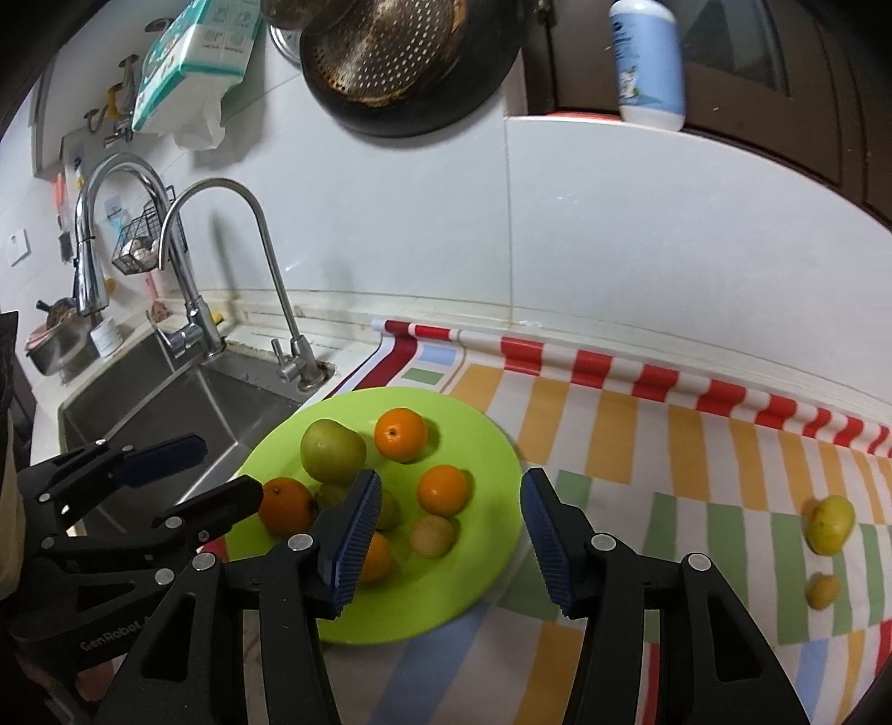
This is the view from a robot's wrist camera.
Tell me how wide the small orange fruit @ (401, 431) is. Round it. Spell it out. Four centimetres.
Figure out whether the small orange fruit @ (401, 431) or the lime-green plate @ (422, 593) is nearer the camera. The lime-green plate.
